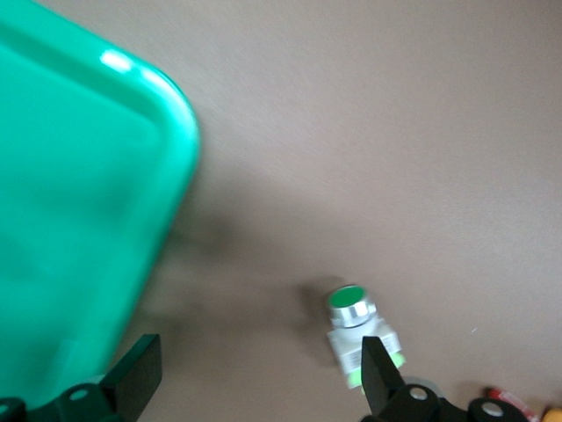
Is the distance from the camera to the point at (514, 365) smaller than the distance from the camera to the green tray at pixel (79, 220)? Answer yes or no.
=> No
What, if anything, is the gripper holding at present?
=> The gripper does not appear to be holding anything.
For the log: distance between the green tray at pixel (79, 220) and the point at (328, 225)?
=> Approx. 15.0cm
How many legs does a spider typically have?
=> A spider typically has eight legs.
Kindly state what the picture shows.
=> The picture shows a plain surface with a green tray-like object, a small vial-like container and the black fingers of a gripper.
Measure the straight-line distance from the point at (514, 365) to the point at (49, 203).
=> Approx. 35.5cm
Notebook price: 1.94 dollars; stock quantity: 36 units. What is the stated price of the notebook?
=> The stated price of the notebook is 1.94 dollars.
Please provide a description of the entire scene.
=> A glossy green tray-like object occupies the left side of a plain beige-grey surface, and two black gripper fingers enter from the bottom edge. A small vial-like container with a silver neck and a green top lies near the right finger. Parts of a red object and an orange object are visible in the lower right corner.
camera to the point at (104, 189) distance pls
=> Approx. 19.5cm
